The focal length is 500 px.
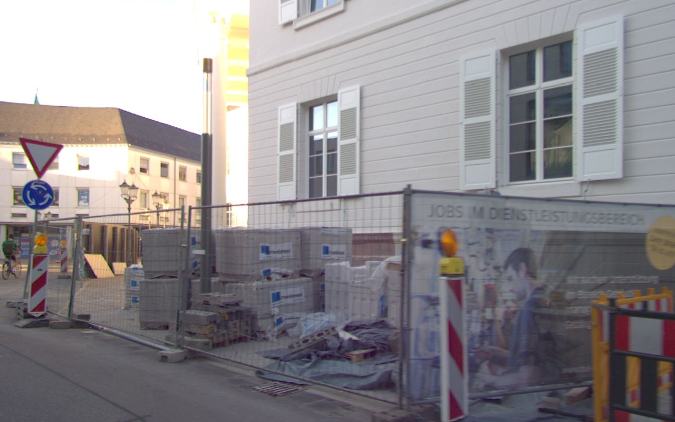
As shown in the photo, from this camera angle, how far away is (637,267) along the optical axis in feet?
16.9

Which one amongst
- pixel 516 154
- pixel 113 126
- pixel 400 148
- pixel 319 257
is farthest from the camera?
pixel 113 126

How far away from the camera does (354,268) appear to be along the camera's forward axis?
7.80 metres

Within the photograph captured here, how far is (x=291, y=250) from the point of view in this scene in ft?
28.1

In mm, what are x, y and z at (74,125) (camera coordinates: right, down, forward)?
(-29895, -9433, 55950)

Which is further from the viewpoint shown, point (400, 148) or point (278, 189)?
point (278, 189)

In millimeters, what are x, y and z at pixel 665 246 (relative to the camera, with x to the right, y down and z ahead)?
(3367, 361, 5333)

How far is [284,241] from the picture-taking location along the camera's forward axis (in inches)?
332

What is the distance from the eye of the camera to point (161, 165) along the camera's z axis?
5909 cm

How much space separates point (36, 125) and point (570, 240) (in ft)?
204

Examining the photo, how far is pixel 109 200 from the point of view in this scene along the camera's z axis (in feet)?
170

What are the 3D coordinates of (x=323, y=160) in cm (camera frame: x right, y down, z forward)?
(-38, -130, 1359)

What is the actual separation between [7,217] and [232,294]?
53.3 m

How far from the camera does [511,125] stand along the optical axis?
34.1 feet

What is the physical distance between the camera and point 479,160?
10379mm

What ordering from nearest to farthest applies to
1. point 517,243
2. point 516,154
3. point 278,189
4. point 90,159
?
point 517,243
point 516,154
point 278,189
point 90,159

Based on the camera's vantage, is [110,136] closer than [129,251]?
No

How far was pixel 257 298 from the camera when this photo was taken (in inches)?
299

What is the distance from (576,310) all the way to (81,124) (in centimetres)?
6090

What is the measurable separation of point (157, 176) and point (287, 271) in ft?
169

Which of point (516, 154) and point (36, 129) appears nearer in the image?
point (516, 154)

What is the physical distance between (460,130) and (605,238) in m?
6.06

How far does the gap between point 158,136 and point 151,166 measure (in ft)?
26.8
